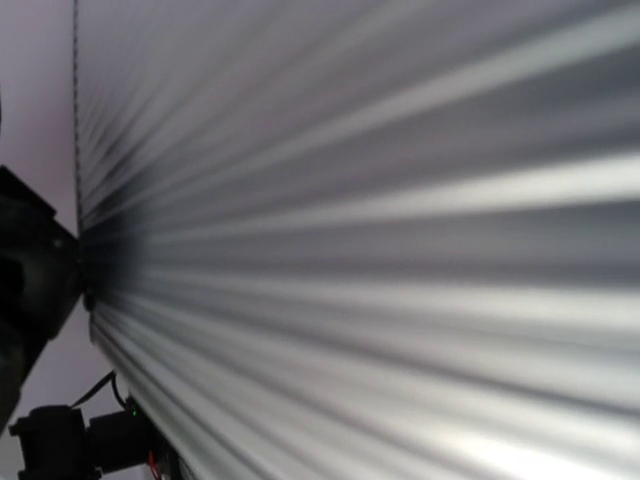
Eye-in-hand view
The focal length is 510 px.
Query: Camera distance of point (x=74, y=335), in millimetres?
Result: 679 millimetres.
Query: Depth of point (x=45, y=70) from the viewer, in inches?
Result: 24.3 inches.
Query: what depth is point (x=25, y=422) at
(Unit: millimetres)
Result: 460 millimetres.
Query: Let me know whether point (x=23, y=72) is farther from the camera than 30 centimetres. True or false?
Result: True.
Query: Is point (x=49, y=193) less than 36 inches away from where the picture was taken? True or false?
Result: True.
